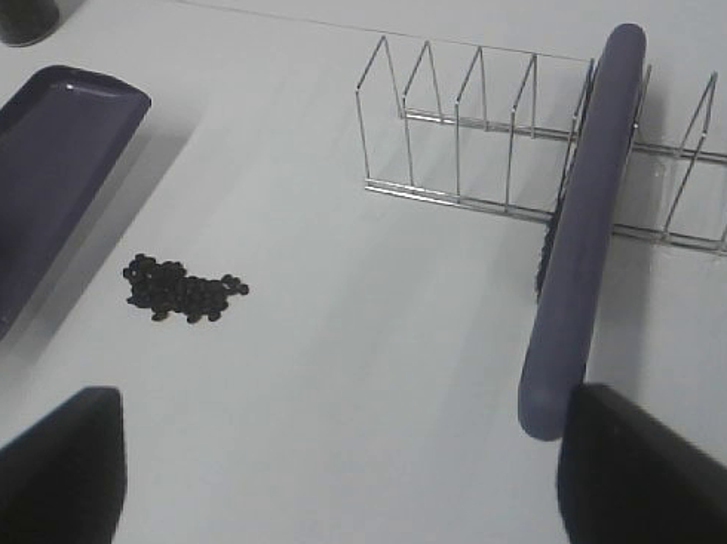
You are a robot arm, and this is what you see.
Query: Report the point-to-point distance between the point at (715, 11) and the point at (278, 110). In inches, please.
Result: 15.1 inches
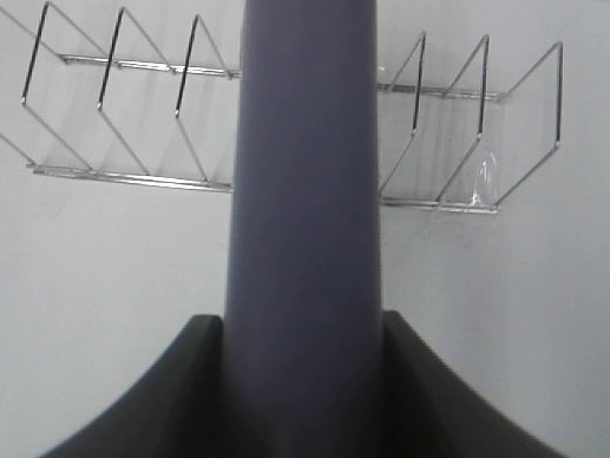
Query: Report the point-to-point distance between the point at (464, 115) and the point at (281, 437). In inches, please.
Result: 13.0 inches
